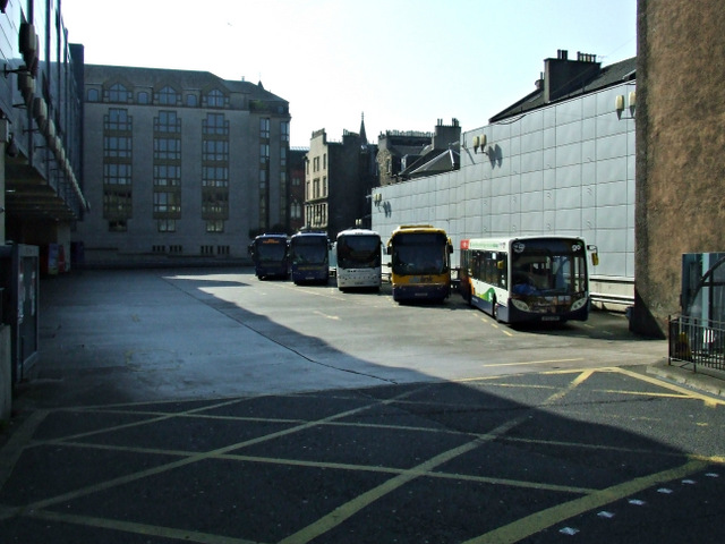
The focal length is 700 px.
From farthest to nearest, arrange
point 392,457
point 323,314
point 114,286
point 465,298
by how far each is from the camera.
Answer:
point 114,286
point 465,298
point 323,314
point 392,457

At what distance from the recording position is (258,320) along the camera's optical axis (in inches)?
853

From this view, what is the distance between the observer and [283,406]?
969cm

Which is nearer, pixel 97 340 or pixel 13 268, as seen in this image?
pixel 13 268

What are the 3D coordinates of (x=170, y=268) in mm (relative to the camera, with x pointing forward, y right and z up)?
(72750, -19824, 409)

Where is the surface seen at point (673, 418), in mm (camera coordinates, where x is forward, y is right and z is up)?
(8672, 3827, -1805)

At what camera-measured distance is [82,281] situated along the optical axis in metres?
46.2

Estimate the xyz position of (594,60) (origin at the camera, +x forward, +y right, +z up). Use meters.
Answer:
(38.19, 12.55, 11.45)

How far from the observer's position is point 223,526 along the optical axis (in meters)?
5.27

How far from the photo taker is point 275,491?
19.7 ft

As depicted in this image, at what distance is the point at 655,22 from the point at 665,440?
1288 centimetres

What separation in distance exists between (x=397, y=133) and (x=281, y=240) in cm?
3399

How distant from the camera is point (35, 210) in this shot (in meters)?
39.0

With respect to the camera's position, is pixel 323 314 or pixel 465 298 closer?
pixel 323 314

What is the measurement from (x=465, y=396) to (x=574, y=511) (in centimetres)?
475

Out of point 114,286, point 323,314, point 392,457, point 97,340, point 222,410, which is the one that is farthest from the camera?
point 114,286

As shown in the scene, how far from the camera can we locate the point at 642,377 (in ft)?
38.1

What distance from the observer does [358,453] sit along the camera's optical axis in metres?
7.16

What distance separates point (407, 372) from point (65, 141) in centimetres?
3084

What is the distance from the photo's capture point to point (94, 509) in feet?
18.6

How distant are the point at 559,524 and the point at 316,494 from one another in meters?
1.97

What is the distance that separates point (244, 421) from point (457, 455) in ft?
9.71
